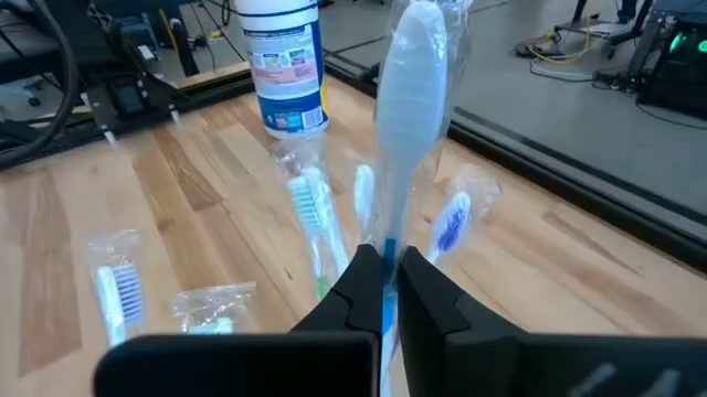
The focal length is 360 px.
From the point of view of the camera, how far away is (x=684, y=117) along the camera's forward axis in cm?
225.6

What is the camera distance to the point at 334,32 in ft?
13.010

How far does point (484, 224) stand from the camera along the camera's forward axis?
0.397 meters

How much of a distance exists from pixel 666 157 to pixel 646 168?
177 mm

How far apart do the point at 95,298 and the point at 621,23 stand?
4190mm

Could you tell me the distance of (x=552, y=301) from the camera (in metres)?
0.319

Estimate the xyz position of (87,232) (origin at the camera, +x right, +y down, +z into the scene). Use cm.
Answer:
(-31.5, 3.8, 42.3)

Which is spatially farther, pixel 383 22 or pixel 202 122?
pixel 383 22

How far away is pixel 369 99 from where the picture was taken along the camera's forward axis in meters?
0.652

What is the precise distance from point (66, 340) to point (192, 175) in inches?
9.67

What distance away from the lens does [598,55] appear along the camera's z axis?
3051 mm

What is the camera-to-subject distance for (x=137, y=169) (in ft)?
1.714

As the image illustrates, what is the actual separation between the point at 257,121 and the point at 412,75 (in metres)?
0.555

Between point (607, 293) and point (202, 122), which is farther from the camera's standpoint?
point (202, 122)

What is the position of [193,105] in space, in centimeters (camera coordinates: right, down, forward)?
(-29.4, -17.5, 66.0)

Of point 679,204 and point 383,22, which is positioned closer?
point 679,204

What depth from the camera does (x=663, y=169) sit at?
188.2cm
